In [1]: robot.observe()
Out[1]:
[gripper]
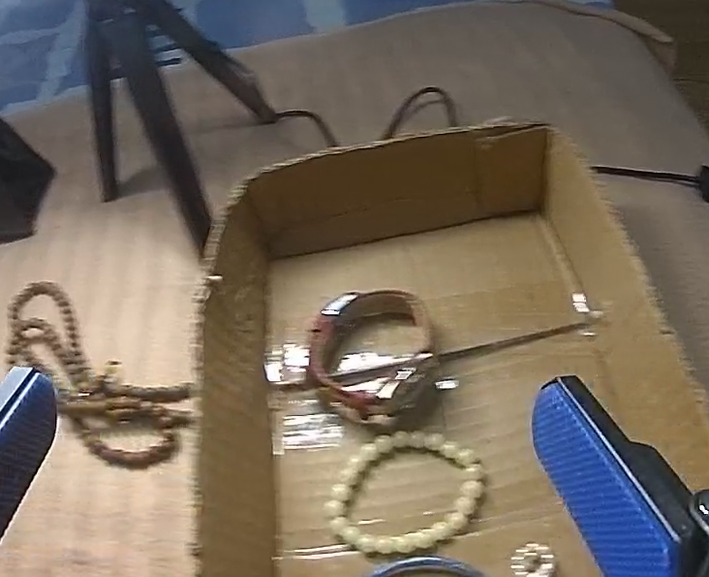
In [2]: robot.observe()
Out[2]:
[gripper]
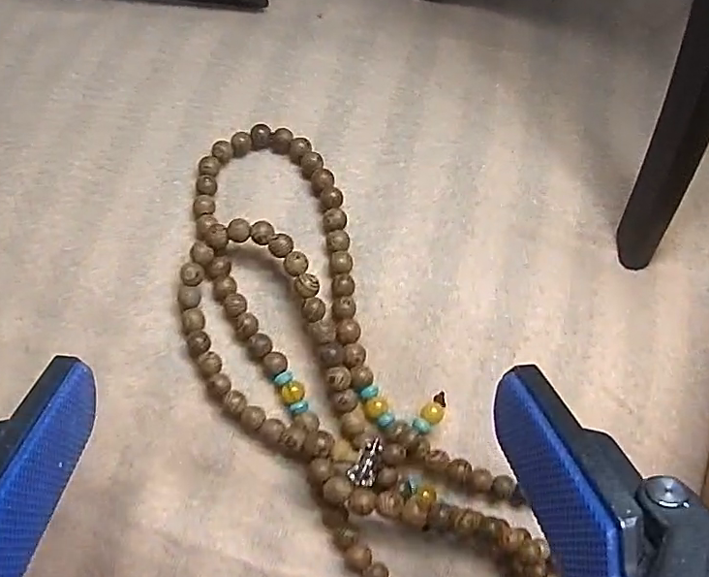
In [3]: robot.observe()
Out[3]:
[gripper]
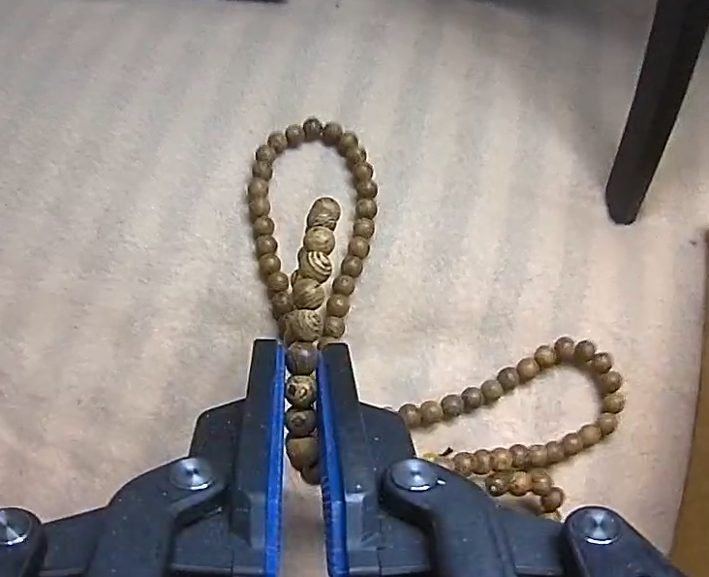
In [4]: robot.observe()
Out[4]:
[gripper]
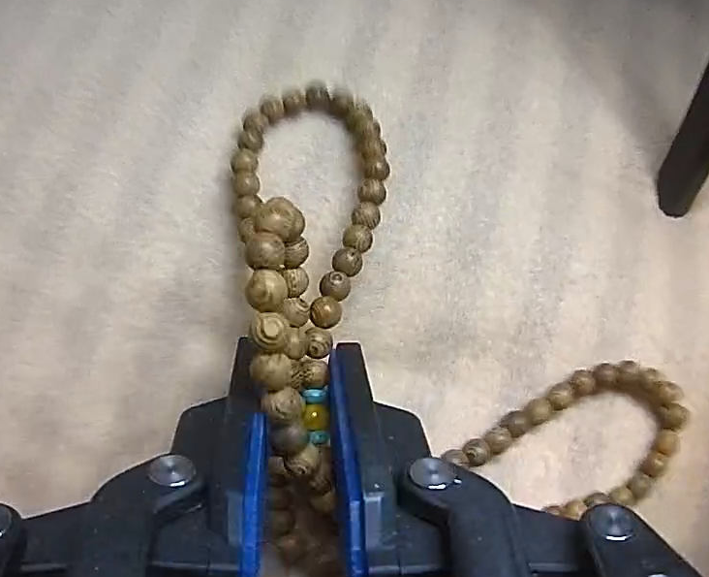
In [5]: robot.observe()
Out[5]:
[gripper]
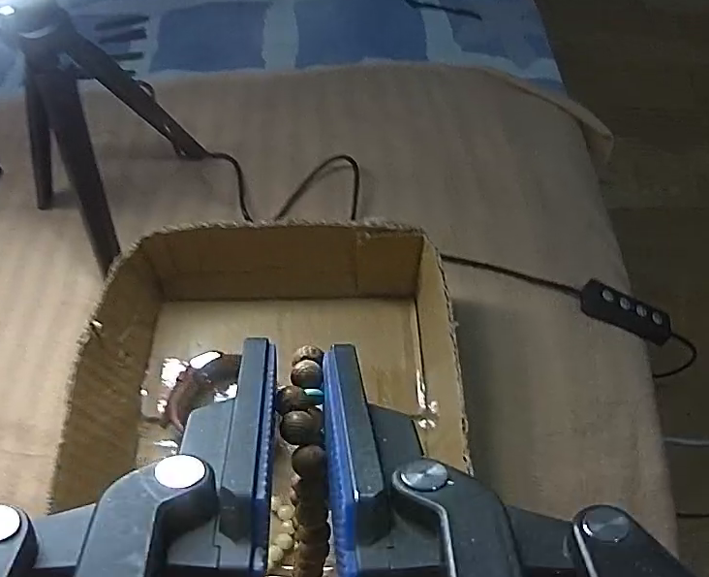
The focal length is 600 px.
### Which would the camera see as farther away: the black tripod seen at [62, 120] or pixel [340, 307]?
pixel [340, 307]

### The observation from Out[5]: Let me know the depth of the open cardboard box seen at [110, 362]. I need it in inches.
11.6

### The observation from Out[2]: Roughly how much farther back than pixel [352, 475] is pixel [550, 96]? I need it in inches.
1.6

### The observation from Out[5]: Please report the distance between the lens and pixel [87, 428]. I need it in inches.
10.5

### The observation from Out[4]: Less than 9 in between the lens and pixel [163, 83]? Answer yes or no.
yes

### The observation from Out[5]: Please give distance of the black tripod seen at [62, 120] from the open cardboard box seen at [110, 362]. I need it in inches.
5.4

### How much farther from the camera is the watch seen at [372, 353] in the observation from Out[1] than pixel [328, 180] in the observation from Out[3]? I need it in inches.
3.5

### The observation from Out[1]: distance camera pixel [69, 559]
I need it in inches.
9.7

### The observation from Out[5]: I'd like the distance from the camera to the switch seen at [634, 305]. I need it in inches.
14.0

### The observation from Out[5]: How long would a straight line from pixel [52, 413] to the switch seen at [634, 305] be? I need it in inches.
14.4

